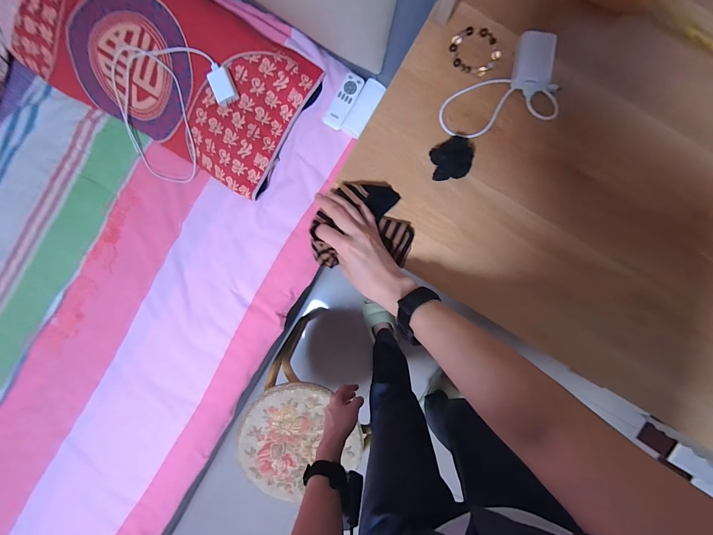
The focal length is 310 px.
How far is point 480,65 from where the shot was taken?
1.387ft

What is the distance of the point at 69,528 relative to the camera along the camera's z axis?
919mm

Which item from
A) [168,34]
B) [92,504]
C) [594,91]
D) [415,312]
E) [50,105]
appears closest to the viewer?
[415,312]

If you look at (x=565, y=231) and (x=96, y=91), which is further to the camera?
(x=96, y=91)

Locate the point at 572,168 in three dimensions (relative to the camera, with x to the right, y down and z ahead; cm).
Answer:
(30.4, -13.9, 43.7)

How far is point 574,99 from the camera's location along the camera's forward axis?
430mm

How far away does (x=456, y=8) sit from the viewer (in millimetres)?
422

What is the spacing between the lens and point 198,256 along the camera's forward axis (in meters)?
0.761

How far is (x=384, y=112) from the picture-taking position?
0.431 m

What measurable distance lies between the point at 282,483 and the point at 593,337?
74.2 centimetres

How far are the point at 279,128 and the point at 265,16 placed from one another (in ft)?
0.862

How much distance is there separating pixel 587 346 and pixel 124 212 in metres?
1.004

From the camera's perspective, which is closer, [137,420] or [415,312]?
[415,312]

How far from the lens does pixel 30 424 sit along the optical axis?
862mm

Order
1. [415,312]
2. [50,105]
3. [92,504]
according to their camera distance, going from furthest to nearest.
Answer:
[92,504]
[50,105]
[415,312]

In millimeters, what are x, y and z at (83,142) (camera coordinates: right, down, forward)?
(-681, -312, 774)

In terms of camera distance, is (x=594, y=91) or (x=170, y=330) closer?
(x=594, y=91)

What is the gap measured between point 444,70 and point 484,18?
0.087 meters

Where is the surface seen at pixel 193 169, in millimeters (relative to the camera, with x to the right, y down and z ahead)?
(-394, -237, 750)

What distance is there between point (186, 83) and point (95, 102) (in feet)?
0.838

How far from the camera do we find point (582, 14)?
41.8 cm

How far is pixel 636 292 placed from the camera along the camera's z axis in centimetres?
44.2

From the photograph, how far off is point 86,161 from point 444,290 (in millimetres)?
919
